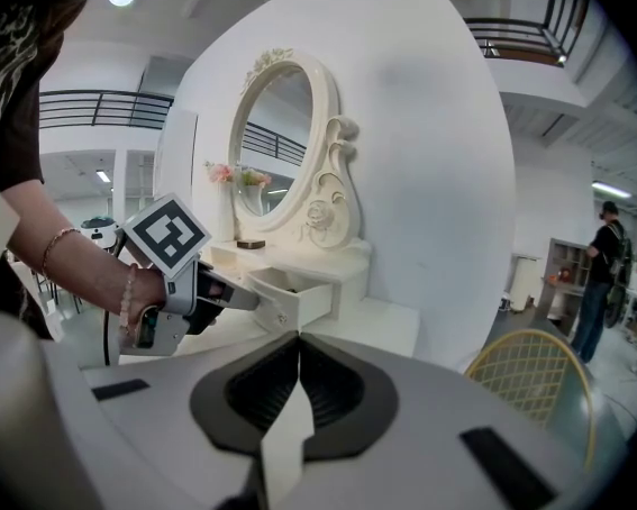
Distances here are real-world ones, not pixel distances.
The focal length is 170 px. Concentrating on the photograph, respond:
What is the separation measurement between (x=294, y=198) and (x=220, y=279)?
30.6cm

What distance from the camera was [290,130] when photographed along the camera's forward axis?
0.478 m

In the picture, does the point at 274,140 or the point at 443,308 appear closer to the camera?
the point at 443,308

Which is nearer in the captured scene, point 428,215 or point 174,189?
point 428,215

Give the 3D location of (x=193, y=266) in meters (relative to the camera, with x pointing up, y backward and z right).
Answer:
(-0.012, -0.138, -0.119)

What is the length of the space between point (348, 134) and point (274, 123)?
0.347 m

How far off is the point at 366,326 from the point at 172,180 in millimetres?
1527

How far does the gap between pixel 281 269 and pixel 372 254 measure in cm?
20.3

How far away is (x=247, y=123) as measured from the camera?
59.2cm

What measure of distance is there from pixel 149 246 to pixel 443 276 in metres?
0.434

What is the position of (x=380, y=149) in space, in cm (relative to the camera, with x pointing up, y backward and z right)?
(23.1, -33.1, 13.9)

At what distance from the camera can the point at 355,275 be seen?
31.2 cm

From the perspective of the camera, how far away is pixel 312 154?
36.8cm

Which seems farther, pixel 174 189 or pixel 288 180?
pixel 174 189

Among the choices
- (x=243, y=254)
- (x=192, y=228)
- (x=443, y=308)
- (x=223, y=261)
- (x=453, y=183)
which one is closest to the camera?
(x=192, y=228)

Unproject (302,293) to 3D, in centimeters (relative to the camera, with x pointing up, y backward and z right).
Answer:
(-5.2, -22.4, -2.1)

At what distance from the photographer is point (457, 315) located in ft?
0.918

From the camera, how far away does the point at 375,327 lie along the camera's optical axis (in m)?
0.271

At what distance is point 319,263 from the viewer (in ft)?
1.083

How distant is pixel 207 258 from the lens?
600 millimetres

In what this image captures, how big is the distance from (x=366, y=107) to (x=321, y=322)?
0.484m

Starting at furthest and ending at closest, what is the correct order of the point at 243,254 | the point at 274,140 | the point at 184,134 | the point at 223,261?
the point at 184,134 → the point at 223,261 → the point at 274,140 → the point at 243,254

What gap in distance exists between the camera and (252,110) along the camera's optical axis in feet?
1.860
